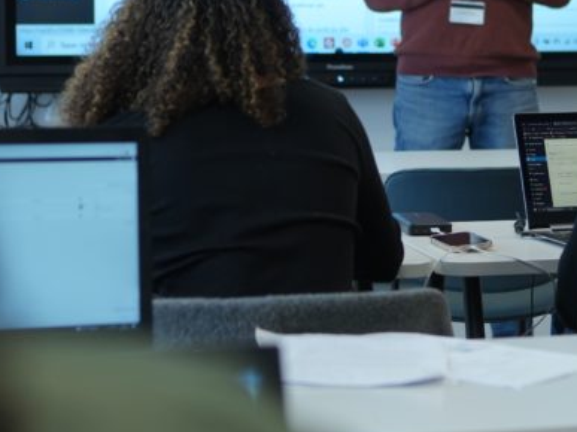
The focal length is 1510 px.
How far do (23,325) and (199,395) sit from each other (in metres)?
1.55

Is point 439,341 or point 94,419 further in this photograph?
point 439,341

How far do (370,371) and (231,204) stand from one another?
2.16ft

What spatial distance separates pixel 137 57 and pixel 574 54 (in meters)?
3.77

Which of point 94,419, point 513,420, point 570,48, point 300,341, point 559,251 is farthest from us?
point 570,48

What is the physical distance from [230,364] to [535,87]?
4.41 m

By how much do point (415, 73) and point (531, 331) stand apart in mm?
1385

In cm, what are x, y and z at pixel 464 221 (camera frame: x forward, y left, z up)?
(422, -49, -2)

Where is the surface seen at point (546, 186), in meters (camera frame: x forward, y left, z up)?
(3.68, -0.63, 0.07)

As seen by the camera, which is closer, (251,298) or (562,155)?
(251,298)

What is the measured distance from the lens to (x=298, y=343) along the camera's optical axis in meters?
2.16

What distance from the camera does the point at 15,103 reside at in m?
5.98

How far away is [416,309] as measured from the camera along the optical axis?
7.56ft

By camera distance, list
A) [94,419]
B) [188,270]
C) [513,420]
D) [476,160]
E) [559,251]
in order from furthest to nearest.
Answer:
[476,160], [559,251], [188,270], [513,420], [94,419]

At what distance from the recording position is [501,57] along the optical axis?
555 cm

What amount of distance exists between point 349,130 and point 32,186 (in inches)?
30.8

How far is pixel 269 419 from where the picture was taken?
1.86 feet

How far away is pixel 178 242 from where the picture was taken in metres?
2.62

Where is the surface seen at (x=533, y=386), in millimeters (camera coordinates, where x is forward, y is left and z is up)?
(2022, -327, -229)

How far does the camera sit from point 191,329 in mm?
2202

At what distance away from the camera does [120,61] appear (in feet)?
8.76

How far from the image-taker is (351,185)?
273cm
